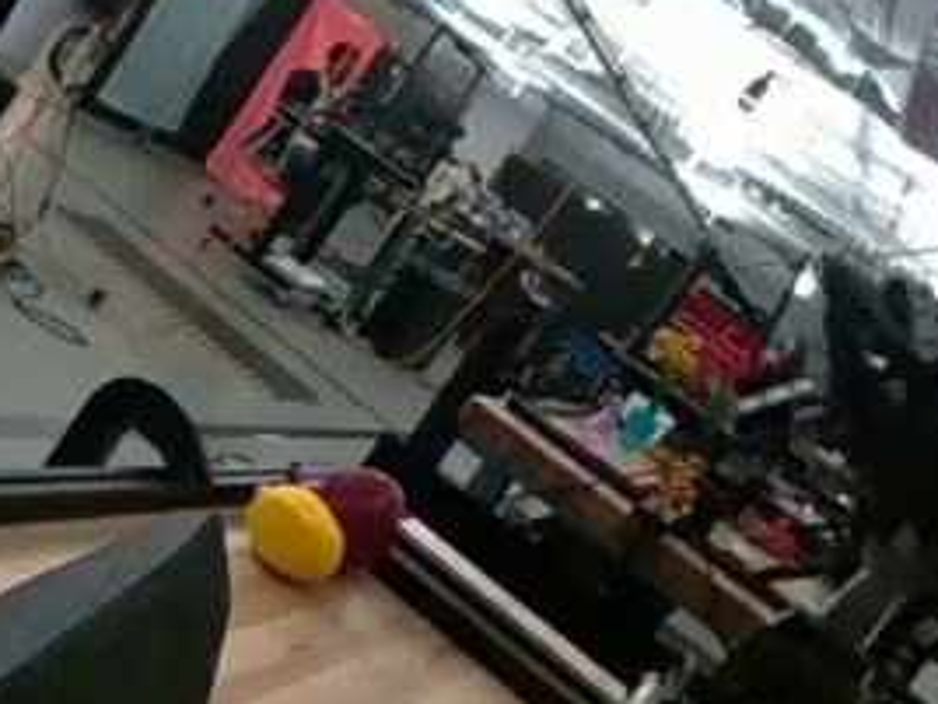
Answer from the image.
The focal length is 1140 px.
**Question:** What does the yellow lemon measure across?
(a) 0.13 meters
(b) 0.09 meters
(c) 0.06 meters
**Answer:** (c) 0.06 meters

